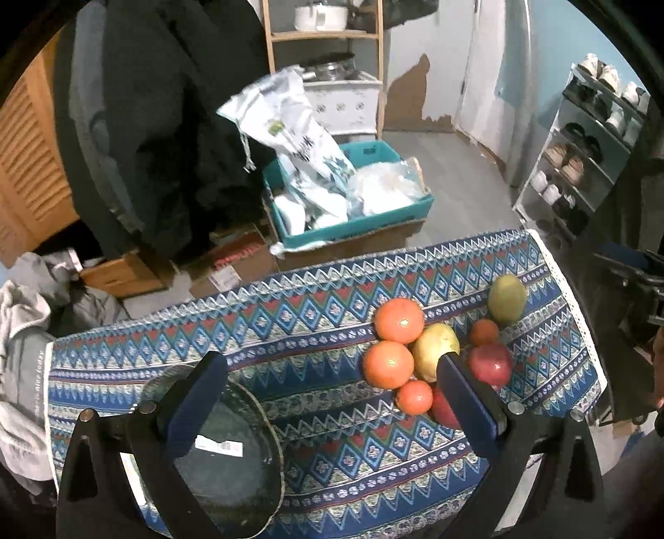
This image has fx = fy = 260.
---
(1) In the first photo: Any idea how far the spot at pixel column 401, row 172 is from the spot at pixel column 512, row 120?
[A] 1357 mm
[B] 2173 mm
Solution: [A]
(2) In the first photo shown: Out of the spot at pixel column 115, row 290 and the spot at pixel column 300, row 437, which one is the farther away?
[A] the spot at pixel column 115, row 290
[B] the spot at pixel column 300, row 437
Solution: [A]
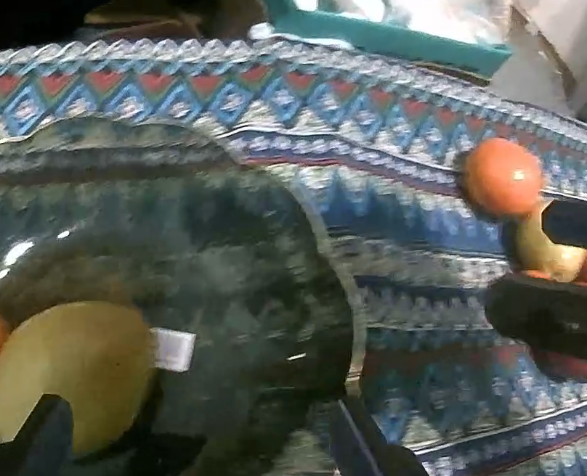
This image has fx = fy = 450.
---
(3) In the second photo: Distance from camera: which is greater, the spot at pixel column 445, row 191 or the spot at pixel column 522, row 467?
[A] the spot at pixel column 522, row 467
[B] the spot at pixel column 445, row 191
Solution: [B]
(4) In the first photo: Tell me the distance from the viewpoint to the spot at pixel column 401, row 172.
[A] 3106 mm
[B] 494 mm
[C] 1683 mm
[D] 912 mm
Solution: [B]
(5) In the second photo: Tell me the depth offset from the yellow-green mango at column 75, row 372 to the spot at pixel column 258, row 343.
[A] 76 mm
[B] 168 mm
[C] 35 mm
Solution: [A]
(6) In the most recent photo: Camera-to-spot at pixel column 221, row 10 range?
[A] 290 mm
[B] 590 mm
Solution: [B]
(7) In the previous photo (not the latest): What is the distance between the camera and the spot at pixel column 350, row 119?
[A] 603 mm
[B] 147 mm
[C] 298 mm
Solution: [A]
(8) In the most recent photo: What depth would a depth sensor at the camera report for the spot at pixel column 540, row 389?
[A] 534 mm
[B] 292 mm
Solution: [B]
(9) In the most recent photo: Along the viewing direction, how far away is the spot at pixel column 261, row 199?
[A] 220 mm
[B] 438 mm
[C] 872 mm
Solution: [A]
